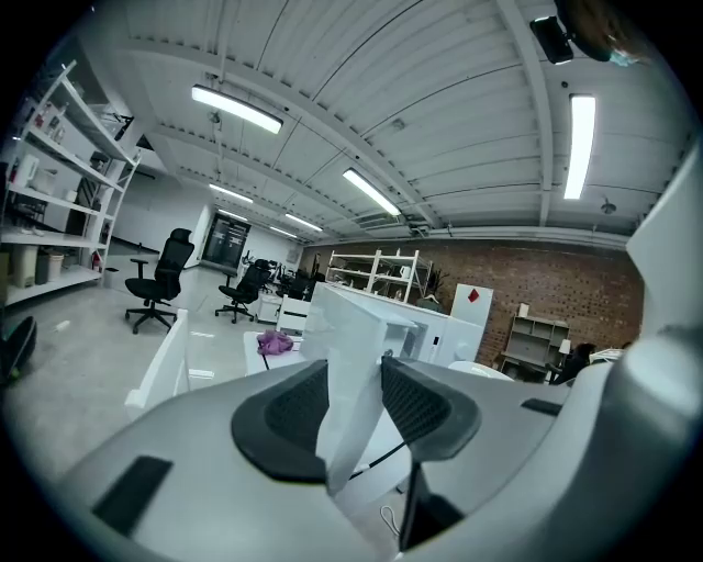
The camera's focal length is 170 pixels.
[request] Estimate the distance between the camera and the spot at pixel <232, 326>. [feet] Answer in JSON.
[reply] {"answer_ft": 7.0}
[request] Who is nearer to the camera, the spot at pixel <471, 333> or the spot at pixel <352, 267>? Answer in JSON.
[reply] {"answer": "spot at pixel <471, 333>"}
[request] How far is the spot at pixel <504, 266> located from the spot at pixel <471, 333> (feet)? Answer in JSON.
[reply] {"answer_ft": 9.6}
